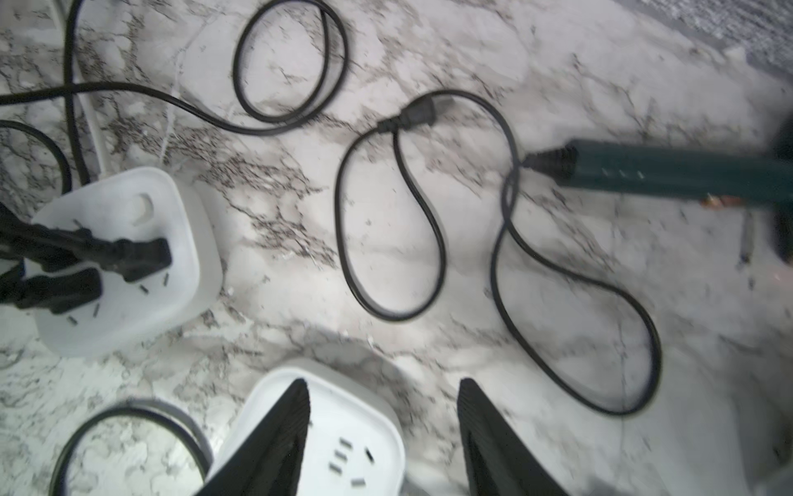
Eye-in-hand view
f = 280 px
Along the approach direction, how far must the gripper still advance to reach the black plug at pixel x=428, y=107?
Approximately 176 mm.
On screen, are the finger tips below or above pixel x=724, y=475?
Above.
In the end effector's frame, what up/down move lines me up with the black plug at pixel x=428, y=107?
Up 78 mm.
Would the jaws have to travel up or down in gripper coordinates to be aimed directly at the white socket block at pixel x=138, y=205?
Up.
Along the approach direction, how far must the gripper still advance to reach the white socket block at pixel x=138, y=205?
Approximately 100 mm.
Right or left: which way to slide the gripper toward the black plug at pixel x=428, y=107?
Right.
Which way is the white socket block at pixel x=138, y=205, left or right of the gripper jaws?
Left.
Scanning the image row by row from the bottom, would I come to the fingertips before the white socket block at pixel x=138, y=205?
Yes.
